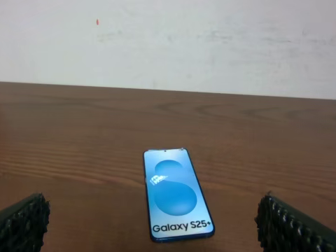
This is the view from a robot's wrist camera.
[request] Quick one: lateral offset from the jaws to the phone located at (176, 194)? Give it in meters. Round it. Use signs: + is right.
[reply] 0.03
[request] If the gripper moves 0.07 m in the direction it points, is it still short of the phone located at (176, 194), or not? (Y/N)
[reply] Y
